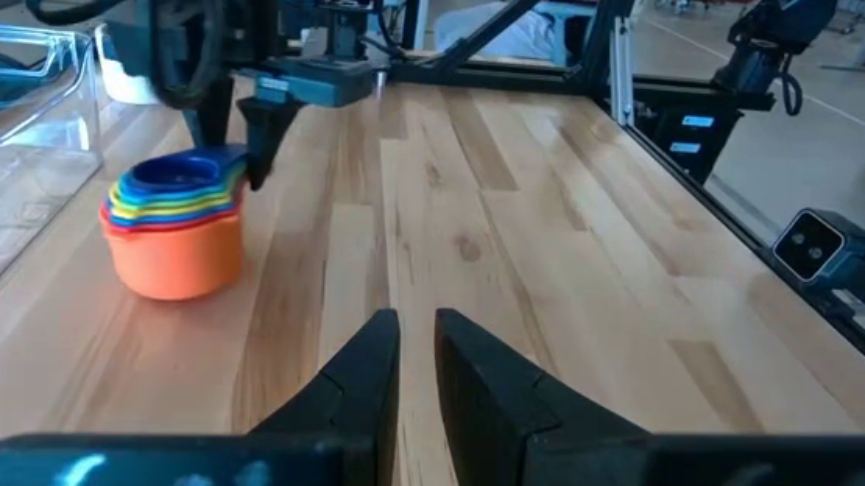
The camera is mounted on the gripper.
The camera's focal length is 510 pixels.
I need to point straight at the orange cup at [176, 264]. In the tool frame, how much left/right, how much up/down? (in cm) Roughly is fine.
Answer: 13 centimeters to the left, 6 centimeters down
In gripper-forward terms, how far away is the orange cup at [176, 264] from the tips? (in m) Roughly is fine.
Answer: 0.18 meters
